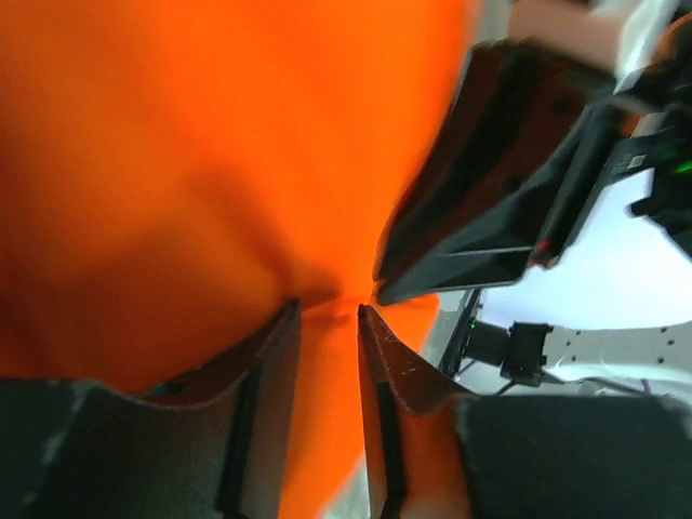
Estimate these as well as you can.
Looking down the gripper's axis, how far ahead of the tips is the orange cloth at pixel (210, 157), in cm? 0.8
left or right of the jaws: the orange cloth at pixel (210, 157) left
